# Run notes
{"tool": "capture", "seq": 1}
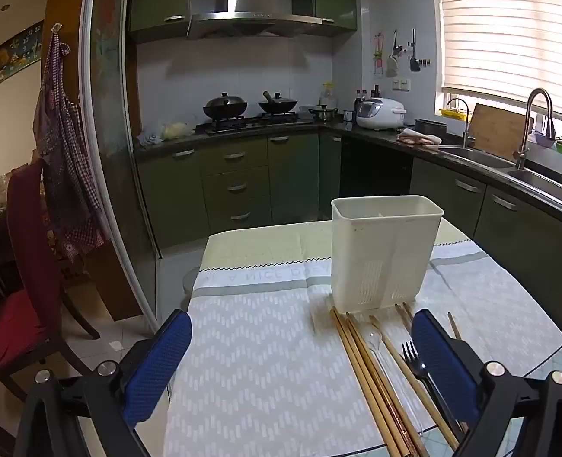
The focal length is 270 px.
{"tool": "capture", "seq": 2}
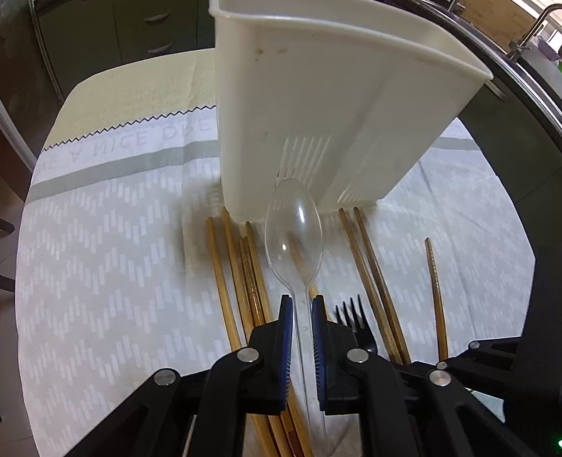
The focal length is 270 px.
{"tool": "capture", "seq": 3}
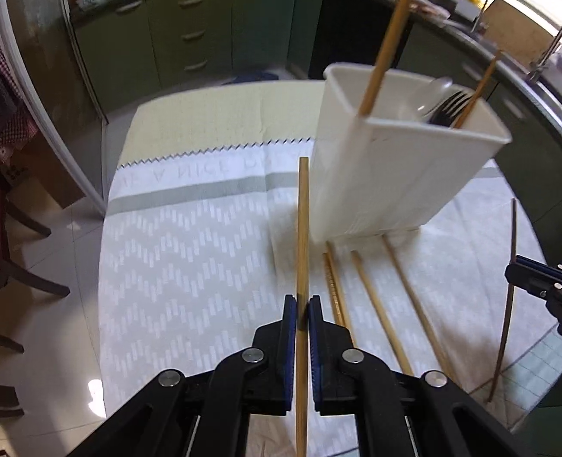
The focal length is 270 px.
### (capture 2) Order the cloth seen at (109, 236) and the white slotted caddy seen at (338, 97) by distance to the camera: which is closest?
Between the cloth seen at (109, 236) and the white slotted caddy seen at (338, 97), the one that comes first in depth is the white slotted caddy.

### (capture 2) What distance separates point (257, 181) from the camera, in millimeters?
The depth of point (257, 181) is 154 millimetres.

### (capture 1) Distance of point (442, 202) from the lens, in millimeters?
The camera sees point (442, 202) at a depth of 995 millimetres.

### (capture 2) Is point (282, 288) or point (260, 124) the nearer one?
Of point (282, 288) and point (260, 124), the camera is closer to point (260, 124).

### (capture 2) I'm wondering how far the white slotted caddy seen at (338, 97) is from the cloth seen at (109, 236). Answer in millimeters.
Straight-line distance, the cloth seen at (109, 236) to the white slotted caddy seen at (338, 97): 193 millimetres.

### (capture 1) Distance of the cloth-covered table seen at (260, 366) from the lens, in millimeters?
From the lens, the cloth-covered table seen at (260, 366) is about 299 millimetres away.

